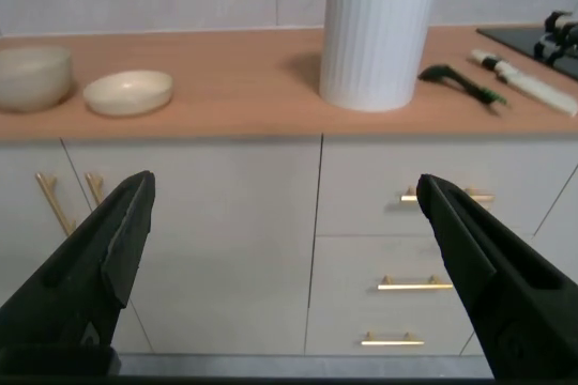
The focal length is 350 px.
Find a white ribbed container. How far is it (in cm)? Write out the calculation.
Pixel: (375, 28)
Opposite edges: (324, 49), (421, 57)
Size in the image = √((421 − 324)² + (57 − 49)²) = 97 px
True size ≈ 12.7 cm
Distance = focal length × true size / size in the image = 350 × 12.7 / 97 = 45.8 cm
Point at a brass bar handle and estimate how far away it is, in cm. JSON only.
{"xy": [369, 341], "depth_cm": 79.9}
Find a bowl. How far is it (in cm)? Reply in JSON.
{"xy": [20, 76], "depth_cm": 45.7}
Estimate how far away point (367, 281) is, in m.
0.686
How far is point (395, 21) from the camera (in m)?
0.418
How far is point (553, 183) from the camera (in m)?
0.539
